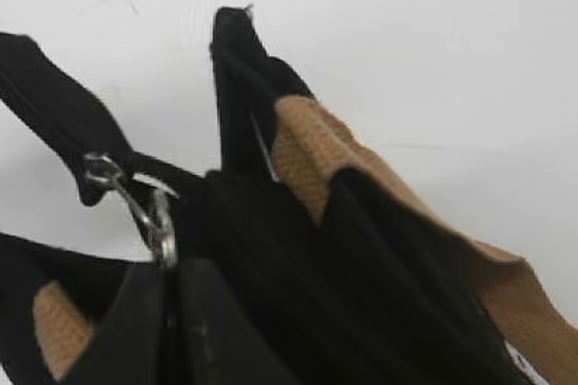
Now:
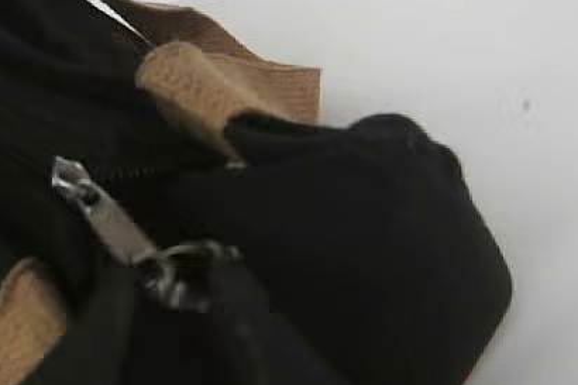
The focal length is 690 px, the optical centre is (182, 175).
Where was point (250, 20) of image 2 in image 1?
[514, 241]
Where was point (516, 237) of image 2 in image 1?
out of view
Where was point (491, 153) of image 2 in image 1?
out of view
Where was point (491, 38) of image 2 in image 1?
out of view
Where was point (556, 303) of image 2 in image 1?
out of view
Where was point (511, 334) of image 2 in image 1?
out of view
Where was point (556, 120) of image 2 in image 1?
out of view
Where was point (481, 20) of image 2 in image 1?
out of view
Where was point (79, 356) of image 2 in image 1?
on the gripper
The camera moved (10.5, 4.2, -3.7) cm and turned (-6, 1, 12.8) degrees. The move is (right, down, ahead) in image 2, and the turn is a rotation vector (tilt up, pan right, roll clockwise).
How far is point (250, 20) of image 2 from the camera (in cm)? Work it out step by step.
Same point in image 1: (514, 241)
Lens distortion: small
Corrected for the turn = (514, 241) rotated by (6, -1, -12.8) degrees = (498, 96)
Disparity in x = 498 - 250 = 248 px
Pixels from centre = 498 - 182 = 316 px
Depth = (focal length × move right - pixels from centre × move ahead) / disparity = (690 × 10.5 - 316 × (-3.7)) / 248 = (7245 - (-1169.2)) / 248 = 8414.2 / 248 = 33.9 cm
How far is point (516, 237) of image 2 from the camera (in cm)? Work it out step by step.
Same point in image 1: out of view, so can't triangulate
Depth ≈ 26.8 cm
